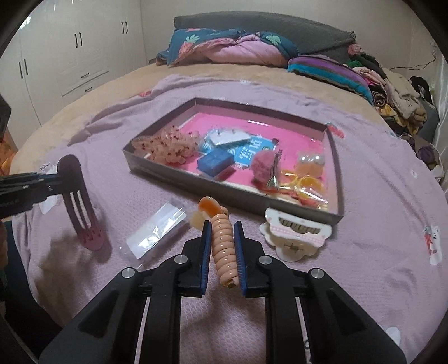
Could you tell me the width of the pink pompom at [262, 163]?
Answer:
2.6 cm
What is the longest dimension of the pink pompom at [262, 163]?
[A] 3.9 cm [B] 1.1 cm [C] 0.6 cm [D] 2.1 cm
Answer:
A
